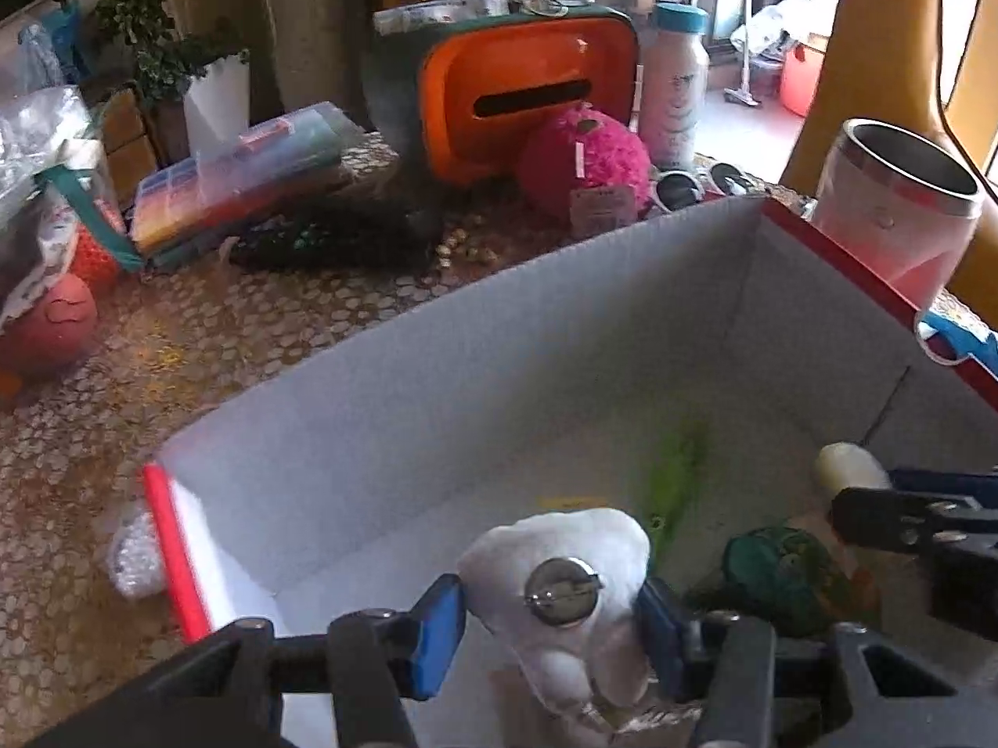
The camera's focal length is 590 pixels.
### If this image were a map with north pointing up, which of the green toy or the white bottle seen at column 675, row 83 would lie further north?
The white bottle

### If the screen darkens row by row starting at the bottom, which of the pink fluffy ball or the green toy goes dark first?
The green toy

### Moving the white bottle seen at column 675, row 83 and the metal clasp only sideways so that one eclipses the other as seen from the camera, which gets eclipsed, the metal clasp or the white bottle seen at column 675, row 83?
The white bottle

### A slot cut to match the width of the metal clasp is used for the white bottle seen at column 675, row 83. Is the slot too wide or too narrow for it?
Too narrow

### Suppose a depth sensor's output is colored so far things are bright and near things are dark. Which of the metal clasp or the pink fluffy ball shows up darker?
The metal clasp

